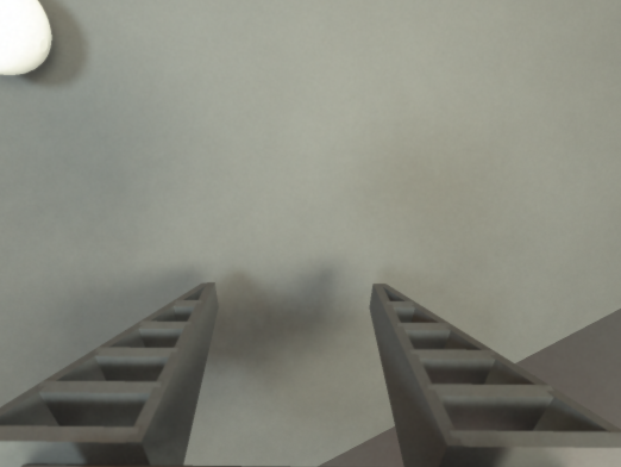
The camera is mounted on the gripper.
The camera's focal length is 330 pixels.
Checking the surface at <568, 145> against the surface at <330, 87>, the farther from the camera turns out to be the surface at <568, 145>.
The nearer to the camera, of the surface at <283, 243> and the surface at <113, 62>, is the surface at <113, 62>.
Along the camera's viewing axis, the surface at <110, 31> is 99 millimeters out.
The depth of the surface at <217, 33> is 105 millimeters.
